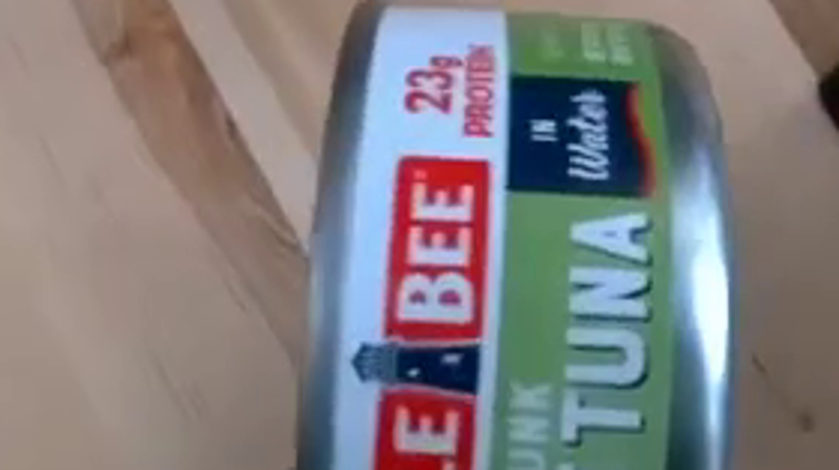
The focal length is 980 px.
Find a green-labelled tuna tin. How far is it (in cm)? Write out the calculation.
Position in the image: (519, 387)
Edges: (302, 374), (730, 400)
Size in the image = sqrt((730 - 302)**2 + (400 - 374)**2) = 429 px
Actual size ~ 3.4 cm
Depth = focal length * actual size / size in the image = 980 * 3.4 / 429 = 7.8 cm
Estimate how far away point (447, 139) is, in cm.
8.2
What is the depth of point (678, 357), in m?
0.076
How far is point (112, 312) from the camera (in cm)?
16.6
